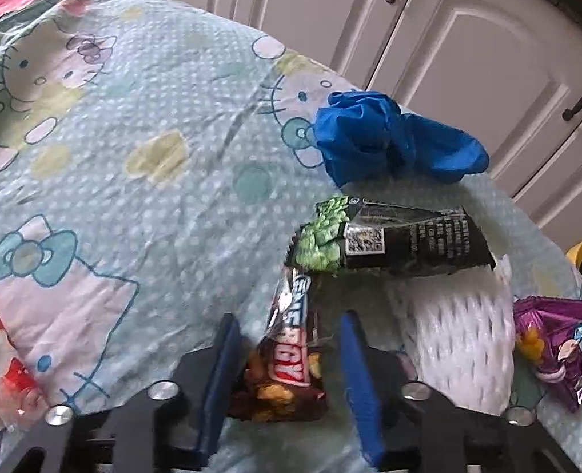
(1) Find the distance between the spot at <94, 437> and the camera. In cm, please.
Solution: 6.3
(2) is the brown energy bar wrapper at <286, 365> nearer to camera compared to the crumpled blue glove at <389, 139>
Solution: Yes.
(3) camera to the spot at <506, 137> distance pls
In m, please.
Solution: 0.574
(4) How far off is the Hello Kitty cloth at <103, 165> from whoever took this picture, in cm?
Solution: 14.4
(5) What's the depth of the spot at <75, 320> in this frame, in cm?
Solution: 10.6
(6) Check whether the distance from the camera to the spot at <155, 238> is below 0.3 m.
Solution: Yes.
